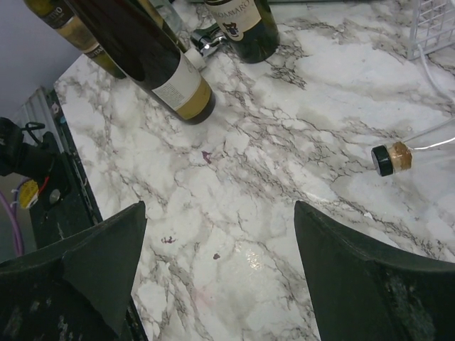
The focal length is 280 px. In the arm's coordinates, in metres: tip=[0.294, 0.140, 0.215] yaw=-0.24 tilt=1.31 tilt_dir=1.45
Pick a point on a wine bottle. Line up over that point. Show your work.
Wine bottle: at (431, 145)
Where the gripper would land: (297, 255)
Error right in the image ≈ 0.157 m
Error up in the image ≈ 0.103 m
Image right, in the arm's axes = (cos(yaw), sin(yaw)) = (cos(-0.24), sin(-0.24)) = (0.971, -0.238)
Image up, in the arm's axes = (-sin(yaw), cos(yaw)) = (0.238, 0.971)
Move = error right * image right + error up * image up = 0.157 * (0.971, -0.238) + 0.103 * (0.238, 0.971) = (0.177, 0.063) m
Goal = tip + move = (0.294, 0.140) + (0.177, 0.063) = (0.471, 0.203) m
Distance to move = sqrt(0.177^2 + 0.063^2) = 0.188 m
Already lined up (within 0.02 m)? 0.188 >= 0.02, so no
